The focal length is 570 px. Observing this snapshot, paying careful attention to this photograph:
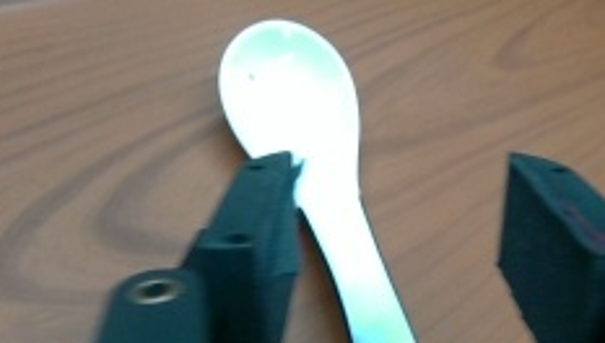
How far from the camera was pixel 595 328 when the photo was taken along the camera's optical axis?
0.227 feet

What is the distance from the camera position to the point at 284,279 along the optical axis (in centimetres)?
8.8

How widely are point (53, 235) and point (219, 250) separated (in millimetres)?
94

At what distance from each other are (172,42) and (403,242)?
0.373 feet

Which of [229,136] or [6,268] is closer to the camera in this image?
[6,268]

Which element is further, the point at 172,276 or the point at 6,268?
the point at 6,268

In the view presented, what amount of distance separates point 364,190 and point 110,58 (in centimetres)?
10.0

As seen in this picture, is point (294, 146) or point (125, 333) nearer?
point (125, 333)

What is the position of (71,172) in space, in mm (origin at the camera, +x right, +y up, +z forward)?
(-66, 0, 167)

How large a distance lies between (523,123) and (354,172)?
0.09 m

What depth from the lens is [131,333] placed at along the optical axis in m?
0.06

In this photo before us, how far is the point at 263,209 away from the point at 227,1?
6.75 inches

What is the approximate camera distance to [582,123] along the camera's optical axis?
22.2cm

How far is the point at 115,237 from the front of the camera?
15.5 centimetres

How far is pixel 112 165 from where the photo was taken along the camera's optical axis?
171mm

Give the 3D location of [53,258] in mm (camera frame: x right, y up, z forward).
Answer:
(-63, -22, 148)

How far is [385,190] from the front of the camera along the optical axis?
0.595ft

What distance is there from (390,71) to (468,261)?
0.09 metres

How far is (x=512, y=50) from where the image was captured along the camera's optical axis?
249 mm

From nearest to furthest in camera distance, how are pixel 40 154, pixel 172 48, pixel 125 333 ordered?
pixel 125 333 → pixel 40 154 → pixel 172 48

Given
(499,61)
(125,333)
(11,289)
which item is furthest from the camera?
(499,61)

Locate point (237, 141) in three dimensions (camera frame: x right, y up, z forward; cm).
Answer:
(-2.1, 1.0, 18.6)

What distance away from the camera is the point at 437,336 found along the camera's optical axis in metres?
0.15
